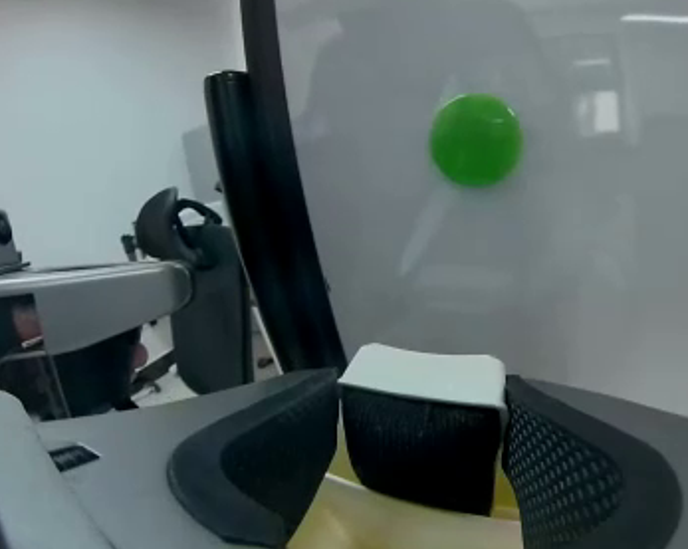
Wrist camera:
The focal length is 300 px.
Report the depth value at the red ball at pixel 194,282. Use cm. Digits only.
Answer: not visible
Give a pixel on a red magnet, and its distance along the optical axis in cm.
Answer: red magnet not visible
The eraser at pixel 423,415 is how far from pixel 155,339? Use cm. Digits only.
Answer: 247.7
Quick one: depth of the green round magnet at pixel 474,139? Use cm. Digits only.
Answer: 8.5
